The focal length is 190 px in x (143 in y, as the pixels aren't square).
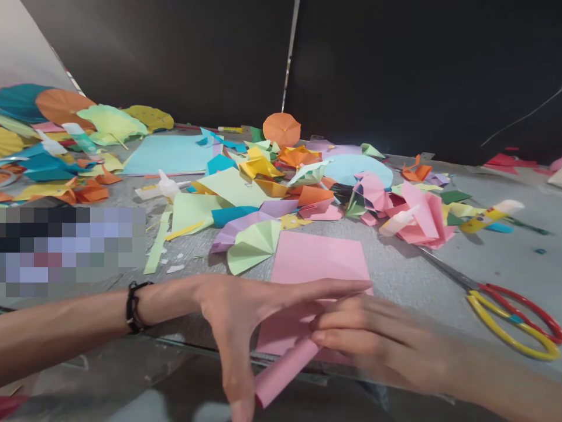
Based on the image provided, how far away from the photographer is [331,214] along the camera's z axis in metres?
0.402

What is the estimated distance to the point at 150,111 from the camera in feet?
2.218

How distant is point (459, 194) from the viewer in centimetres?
52.4

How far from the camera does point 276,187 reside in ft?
1.345

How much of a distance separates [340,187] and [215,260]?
0.366 m

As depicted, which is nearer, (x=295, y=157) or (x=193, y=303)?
(x=193, y=303)

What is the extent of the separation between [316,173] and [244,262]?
10.44 inches

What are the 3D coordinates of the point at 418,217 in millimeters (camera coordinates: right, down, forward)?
(234, 14, 327)

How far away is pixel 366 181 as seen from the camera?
1.341ft

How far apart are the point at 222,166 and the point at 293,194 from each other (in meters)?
0.182

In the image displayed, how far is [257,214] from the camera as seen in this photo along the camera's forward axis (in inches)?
13.05

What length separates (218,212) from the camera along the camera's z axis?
0.338 metres

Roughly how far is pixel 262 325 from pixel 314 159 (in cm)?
45.1

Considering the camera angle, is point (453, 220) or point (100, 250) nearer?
point (100, 250)

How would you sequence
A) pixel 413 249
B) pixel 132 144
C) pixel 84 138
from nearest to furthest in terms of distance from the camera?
pixel 413 249, pixel 84 138, pixel 132 144

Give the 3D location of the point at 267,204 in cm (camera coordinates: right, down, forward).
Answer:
(-2.5, -1.6, 34.5)

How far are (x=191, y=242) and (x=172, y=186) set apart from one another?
0.450 feet

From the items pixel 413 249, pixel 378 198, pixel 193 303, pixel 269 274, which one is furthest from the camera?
pixel 378 198

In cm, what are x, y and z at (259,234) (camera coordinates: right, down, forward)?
(-3.4, 4.9, 30.3)

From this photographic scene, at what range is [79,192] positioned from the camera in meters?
0.376

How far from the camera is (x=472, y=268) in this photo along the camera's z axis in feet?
1.115

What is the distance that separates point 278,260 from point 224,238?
9.7cm

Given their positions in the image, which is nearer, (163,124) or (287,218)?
(287,218)
